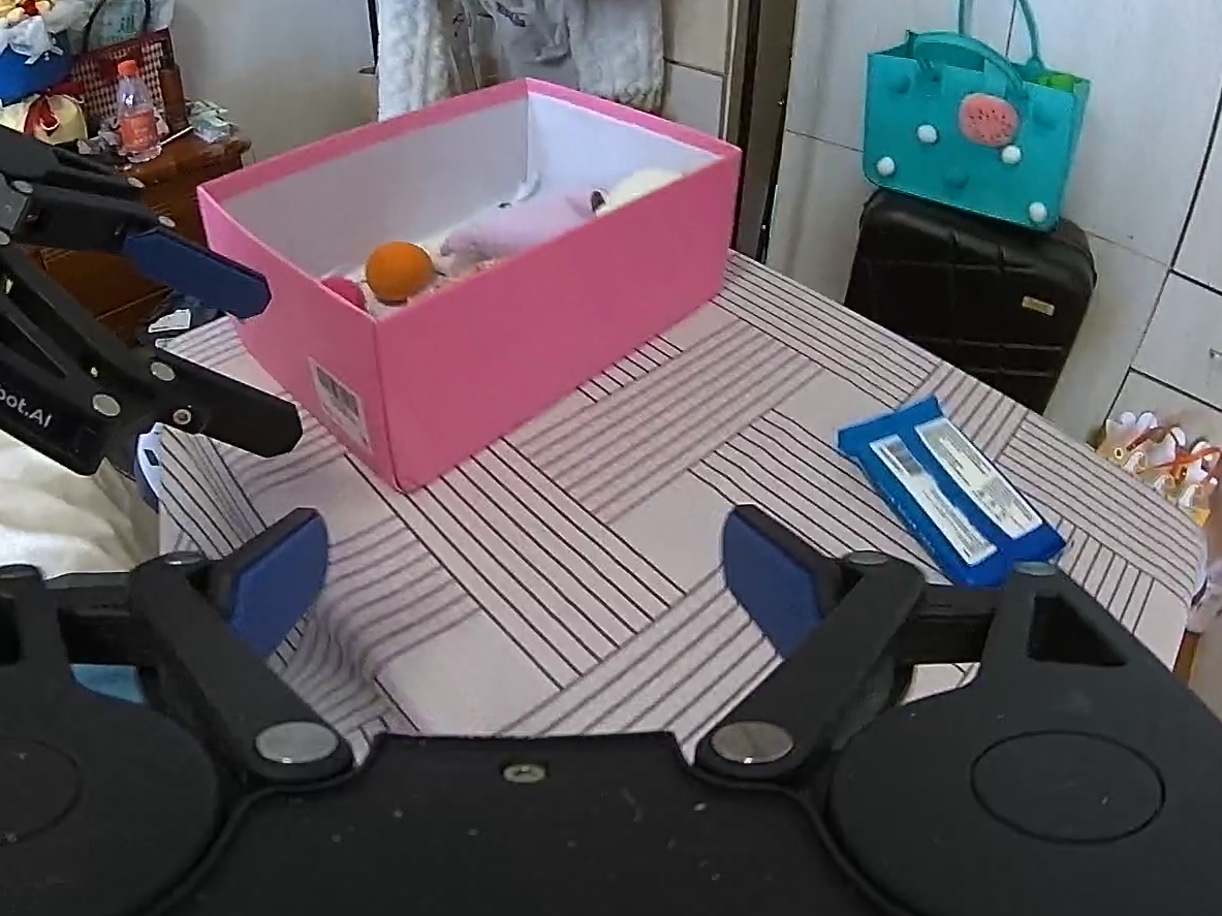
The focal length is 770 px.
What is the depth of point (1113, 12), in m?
0.76
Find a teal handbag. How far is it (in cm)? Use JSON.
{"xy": [978, 132], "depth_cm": 83.7}
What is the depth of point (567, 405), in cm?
44.4
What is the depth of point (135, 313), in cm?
121.4
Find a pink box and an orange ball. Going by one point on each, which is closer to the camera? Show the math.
Pink box: at (416, 388), depth ≈ 35.6 cm
Orange ball: at (399, 267), depth ≈ 51.3 cm
Compare the depths: 35.6 < 51.3
Closer: pink box
